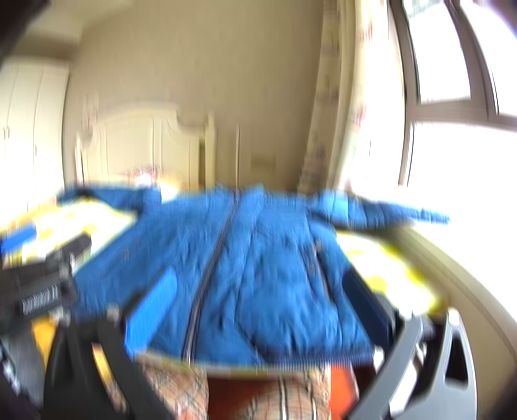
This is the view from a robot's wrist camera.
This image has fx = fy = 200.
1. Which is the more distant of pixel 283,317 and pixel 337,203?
pixel 337,203
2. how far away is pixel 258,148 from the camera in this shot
141.0 centimeters
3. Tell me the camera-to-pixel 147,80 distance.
119.5 centimeters
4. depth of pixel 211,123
129.6 centimeters
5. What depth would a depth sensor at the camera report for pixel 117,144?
133.9 centimeters
